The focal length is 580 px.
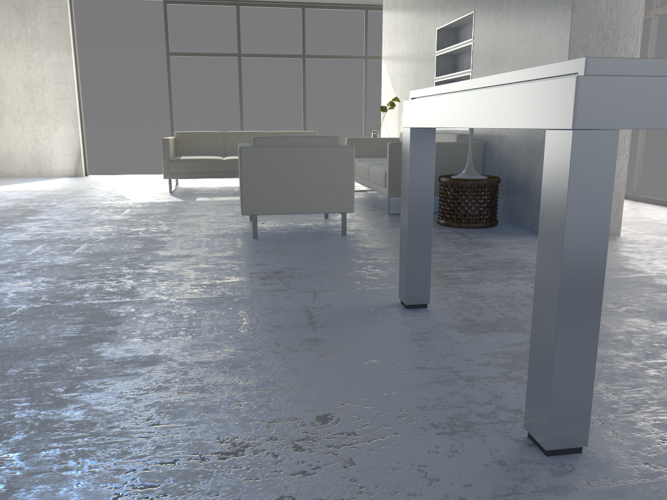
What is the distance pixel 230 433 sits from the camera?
4.56 feet

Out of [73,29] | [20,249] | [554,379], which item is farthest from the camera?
[73,29]

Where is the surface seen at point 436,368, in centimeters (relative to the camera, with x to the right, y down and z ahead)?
(31, 36, 176)

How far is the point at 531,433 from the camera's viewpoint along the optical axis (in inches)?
52.8

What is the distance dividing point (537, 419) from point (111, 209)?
458cm

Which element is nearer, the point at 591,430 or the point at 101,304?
the point at 591,430

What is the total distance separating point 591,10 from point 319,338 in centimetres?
283

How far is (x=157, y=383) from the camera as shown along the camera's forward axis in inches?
65.5

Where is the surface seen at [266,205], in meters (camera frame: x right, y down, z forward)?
(-0.43, -0.29, 3.74)

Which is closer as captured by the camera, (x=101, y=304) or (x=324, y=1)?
(x=101, y=304)

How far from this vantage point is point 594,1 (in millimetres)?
3510

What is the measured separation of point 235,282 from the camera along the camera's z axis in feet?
8.93

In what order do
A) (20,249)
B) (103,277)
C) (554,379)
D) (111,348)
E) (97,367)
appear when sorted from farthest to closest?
(20,249) → (103,277) → (111,348) → (97,367) → (554,379)

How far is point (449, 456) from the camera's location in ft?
4.25

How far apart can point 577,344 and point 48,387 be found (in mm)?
1400

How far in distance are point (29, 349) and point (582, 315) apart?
1691 mm

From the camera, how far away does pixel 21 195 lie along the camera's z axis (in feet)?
20.1

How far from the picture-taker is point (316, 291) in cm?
258

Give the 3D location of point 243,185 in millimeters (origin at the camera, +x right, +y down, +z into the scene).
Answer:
(-577, -410, 3693)

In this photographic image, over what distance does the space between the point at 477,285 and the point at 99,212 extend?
11.6 feet

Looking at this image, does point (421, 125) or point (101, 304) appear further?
point (101, 304)

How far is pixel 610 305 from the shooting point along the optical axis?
237 centimetres

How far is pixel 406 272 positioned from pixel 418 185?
35cm
